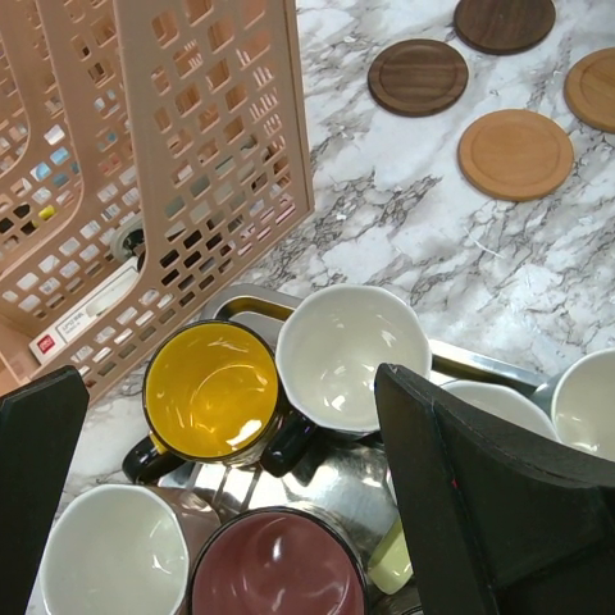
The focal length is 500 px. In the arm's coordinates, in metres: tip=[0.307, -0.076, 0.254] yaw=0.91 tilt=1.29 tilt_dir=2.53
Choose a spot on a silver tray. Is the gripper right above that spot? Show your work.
Silver tray: at (338, 479)
Where the gripper would land: (284, 449)
Error right in the image: about 0.028 m
Error up in the image: about -0.010 m
Image right, in the arm's axes = (cos(yaw), sin(yaw)) = (cos(0.91), sin(0.91)) = (0.614, 0.790)
Image up, in the arm's axes = (-sin(yaw), cos(yaw)) = (-0.790, 0.614)
Move = error right * image right + error up * image up = 0.028 * (0.614, 0.790) + (-0.010) * (-0.790, 0.614) = (0.025, 0.016) m
Target = tip + move = (0.307, -0.076) + (0.025, 0.016) = (0.332, -0.060) m
Distance to move = sqrt(0.025^2 + 0.016^2) = 0.030 m
Lined up (within 0.02 m)? 0.030 >= 0.02, so no
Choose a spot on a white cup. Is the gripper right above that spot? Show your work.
White cup: at (346, 329)
Where the gripper would land: (284, 449)
Error right in the image: about 0.039 m
Error up in the image: about 0.065 m
Image right, in the arm's axes = (cos(yaw), sin(yaw)) = (cos(0.91), sin(0.91)) = (0.614, 0.790)
Image up, in the arm's axes = (-sin(yaw), cos(yaw)) = (-0.790, 0.614)
Move = error right * image right + error up * image up = 0.039 * (0.614, 0.790) + 0.065 * (-0.790, 0.614) = (-0.027, 0.071) m
Target = tip + move = (0.307, -0.076) + (-0.027, 0.071) = (0.280, -0.005) m
Distance to move = sqrt((-0.027)^2 + 0.071^2) = 0.076 m
Lined up (within 0.02 m)? 0.076 >= 0.02, so no
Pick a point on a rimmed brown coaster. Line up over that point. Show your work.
Rimmed brown coaster: at (418, 77)
Where the gripper would land: (284, 449)
Error right in the image: about 0.128 m
Error up in the image: about 0.342 m
Image right, in the arm's axes = (cos(yaw), sin(yaw)) = (cos(0.91), sin(0.91)) = (0.614, 0.790)
Image up, in the arm's axes = (-sin(yaw), cos(yaw)) = (-0.790, 0.614)
Move = error right * image right + error up * image up = 0.128 * (0.614, 0.790) + 0.342 * (-0.790, 0.614) = (-0.192, 0.311) m
Target = tip + move = (0.307, -0.076) + (-0.192, 0.311) = (0.115, 0.235) m
Distance to move = sqrt((-0.192)^2 + 0.311^2) = 0.365 m
Lined up to begin with (within 0.02 m)? 0.365 >= 0.02, so no
